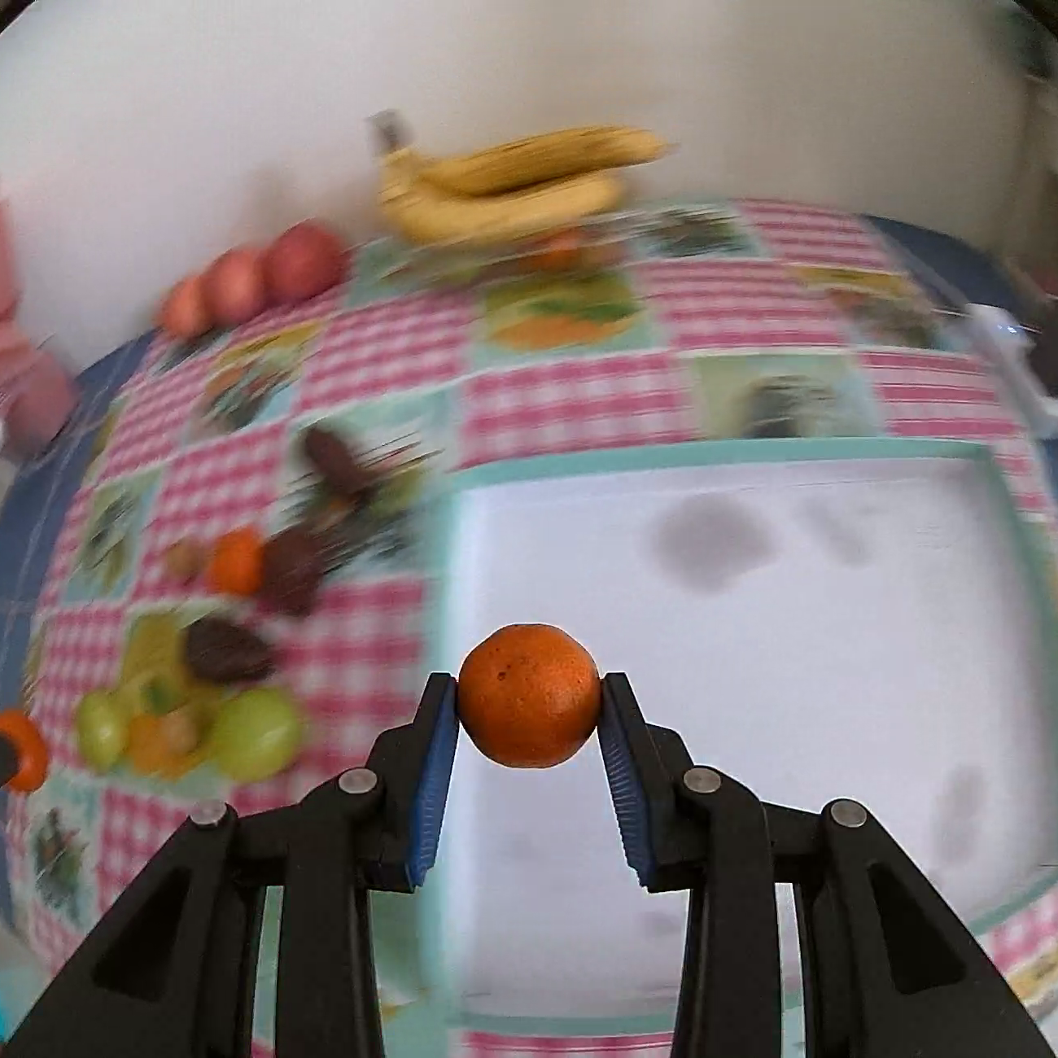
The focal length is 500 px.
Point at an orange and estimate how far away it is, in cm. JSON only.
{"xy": [526, 688], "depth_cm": 10.4}
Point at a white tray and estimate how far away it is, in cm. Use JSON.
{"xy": [834, 615], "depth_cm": 18.9}
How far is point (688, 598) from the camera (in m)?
0.206
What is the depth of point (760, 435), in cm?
23.5
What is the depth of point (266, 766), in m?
0.187
